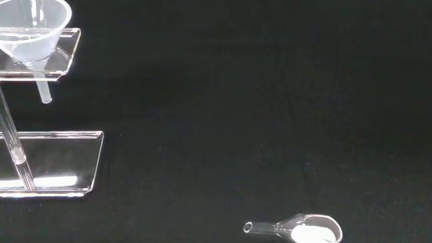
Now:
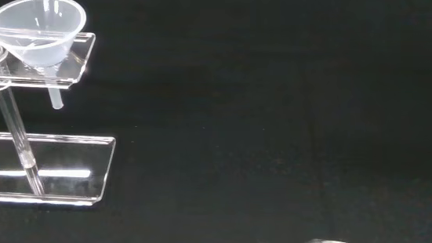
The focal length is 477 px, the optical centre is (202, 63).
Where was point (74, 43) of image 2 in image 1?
[60, 38]
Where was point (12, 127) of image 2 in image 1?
[2, 124]
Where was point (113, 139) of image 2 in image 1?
[101, 132]
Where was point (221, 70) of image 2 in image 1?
[203, 64]
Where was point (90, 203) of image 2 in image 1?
[82, 194]
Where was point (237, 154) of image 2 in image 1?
[222, 140]
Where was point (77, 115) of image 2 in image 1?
[65, 112]
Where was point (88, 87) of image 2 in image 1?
[74, 85]
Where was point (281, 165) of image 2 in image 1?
[264, 149]
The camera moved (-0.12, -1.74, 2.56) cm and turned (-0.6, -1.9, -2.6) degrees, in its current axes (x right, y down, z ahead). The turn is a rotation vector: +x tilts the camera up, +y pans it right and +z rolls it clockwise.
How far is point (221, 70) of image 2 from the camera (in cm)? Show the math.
In image 1: (203, 64)
Lens distortion: small
With the camera's turn undone = (203, 64) rotated by (0.6, 1.9, 2.6) degrees = (219, 59)
Parallax in y = 59 − 70 = -11 px
Pixels from centre = 59 − 63 = -4 px
Depth = (focal length × move down − pixels from centre × move ahead) ÷ parallax = (477 × (-1.74) − (-4) × 2.56) ÷ (-11) = (-829.98 − (-10.24)) ÷ (-11) = -819.74 ÷ (-11) = 74.5 cm
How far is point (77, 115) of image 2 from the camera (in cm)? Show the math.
In image 1: (65, 112)
Lens distortion: small
With the camera's turn undone = (65, 112) rotated by (0.6, 1.9, 2.6) degrees = (80, 101)
Parallax in y = 101 − 115 = -14 px
Pixels from centre = 101 − 63 = 38 px
Depth = (focal length × move down − pixels from centre × move ahead) ÷ parallax = (477 × (-1.74) − 38 × 2.56) ÷ (-14) = (-829.98 − 97.28) ÷ (-14) = -927.26 ÷ (-14) = 66.2 cm
